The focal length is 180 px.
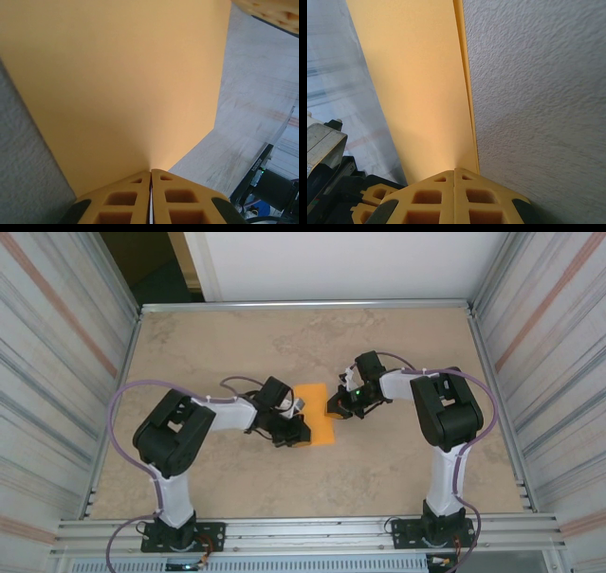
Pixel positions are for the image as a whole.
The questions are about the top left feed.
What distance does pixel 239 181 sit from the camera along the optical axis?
33.1cm

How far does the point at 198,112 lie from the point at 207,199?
0.184 ft

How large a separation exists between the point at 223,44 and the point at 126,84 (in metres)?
0.07

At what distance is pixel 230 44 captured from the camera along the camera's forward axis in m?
0.11

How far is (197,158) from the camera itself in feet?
0.45

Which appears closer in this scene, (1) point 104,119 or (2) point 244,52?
(1) point 104,119

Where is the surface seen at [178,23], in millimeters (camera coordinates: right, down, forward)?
(12, -34, 70)

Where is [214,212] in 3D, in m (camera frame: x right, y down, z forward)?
(0.020, 0.031, 0.055)

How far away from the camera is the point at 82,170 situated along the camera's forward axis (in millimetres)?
64

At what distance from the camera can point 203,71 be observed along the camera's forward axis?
0.10 m

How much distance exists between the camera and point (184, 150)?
11.5cm

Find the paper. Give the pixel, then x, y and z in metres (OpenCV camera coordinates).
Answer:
(117, 83), at (-0.010, -0.009, 0.061)

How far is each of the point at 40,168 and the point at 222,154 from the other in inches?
6.53

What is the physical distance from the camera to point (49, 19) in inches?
1.59

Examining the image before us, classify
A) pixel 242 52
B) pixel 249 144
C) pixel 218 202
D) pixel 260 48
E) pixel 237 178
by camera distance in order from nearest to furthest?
pixel 218 202 < pixel 242 52 < pixel 260 48 < pixel 249 144 < pixel 237 178

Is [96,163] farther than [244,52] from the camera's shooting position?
No

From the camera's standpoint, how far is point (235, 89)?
139mm

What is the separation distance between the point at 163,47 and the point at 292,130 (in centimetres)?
69.4
